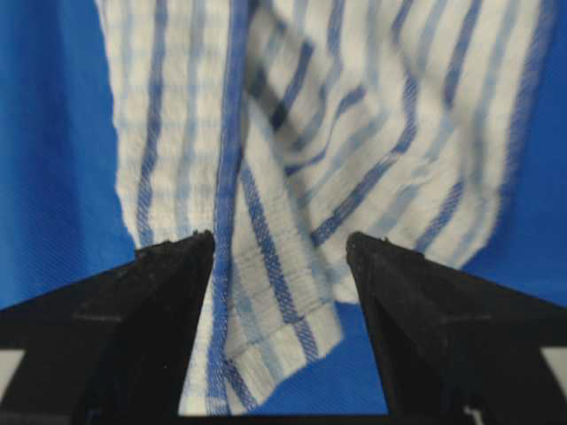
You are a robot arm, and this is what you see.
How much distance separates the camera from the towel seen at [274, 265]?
Approximately 8.5 inches.

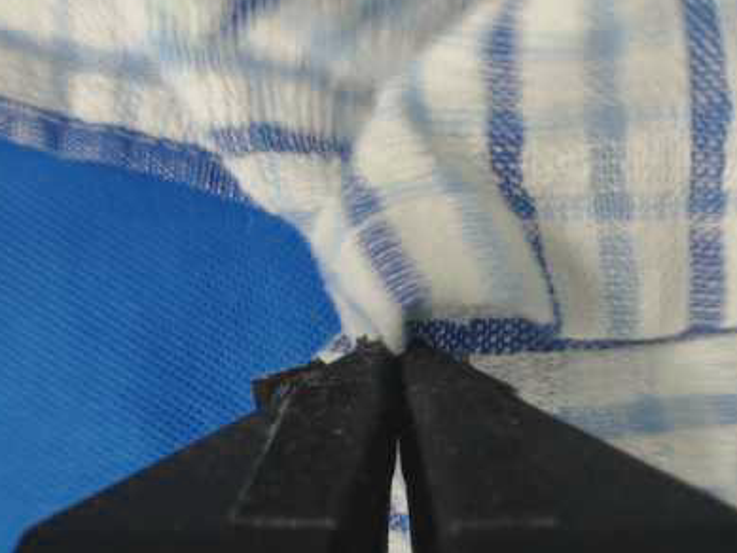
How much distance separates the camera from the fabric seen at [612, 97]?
Approximately 6.9 inches.

